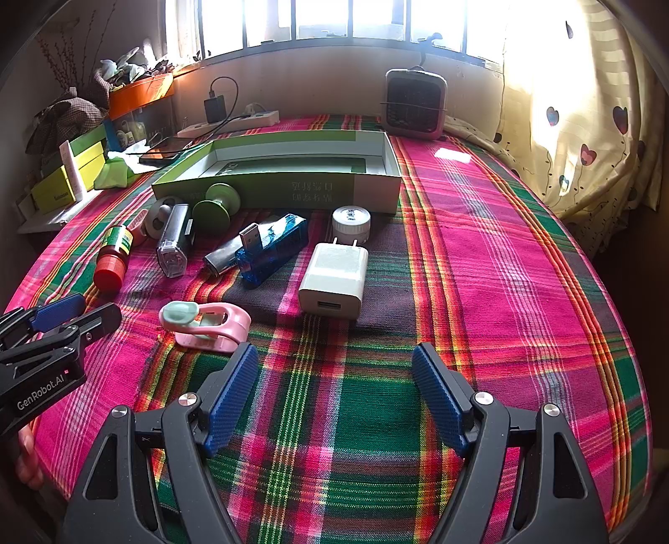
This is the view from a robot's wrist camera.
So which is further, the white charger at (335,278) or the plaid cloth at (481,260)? The plaid cloth is deeper.
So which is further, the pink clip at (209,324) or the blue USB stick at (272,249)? The blue USB stick is deeper.
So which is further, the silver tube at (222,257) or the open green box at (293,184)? The open green box is deeper.
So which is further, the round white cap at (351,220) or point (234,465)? The round white cap at (351,220) is deeper.
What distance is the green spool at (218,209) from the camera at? Roughly 17.7 cm from the viewpoint.
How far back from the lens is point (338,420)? Approximately 10.0 cm.
